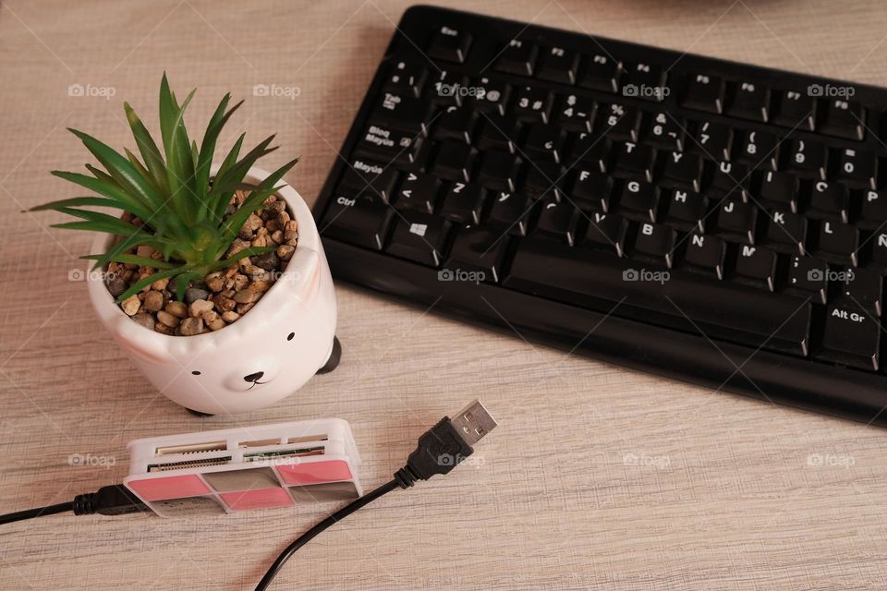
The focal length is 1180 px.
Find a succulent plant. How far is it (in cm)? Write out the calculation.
Location: (169, 195)
Edge pixels: (32, 210), (295, 163)
Apparent span = sqrt((295 - 32)^2 + (210 - 163)^2) = 267 px
Actual span: about 8.5 cm
Distance from the camera = focal length * actual span / apparent span = 1180 * 8.5 / 267 = 37.6 cm
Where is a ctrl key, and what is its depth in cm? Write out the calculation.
Location: (358, 220)
Edge pixels: (323, 216), (389, 223)
Apparent span = sqrt((389 - 323)^2 + (223 - 216)^2) = 66 px
Actual span: about 2.5 cm
Distance from the camera = focal length * actual span / apparent span = 1180 * 2.5 / 66 = 44.7 cm
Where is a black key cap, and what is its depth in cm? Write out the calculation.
Location: (662, 297)
Edge pixels: (513, 261), (807, 331)
Apparent span = sqrt((807 - 513)^2 + (331 - 261)^2) = 302 px
Actual span: about 11.1 cm
Distance from the camera = focal length * actual span / apparent span = 1180 * 11.1 / 302 = 43.4 cm
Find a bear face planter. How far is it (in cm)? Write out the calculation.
Location: (247, 341)
Edge pixels: (141, 370), (334, 298)
Apparent span = sqrt((334 - 141)^2 + (370 - 298)^2) = 206 px
Actual span: about 6.7 cm
Distance from the camera = focal length * actual span / apparent span = 1180 * 6.7 / 206 = 38.4 cm
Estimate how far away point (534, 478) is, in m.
0.420
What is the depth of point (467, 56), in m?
0.489
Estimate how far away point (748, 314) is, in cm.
42.8
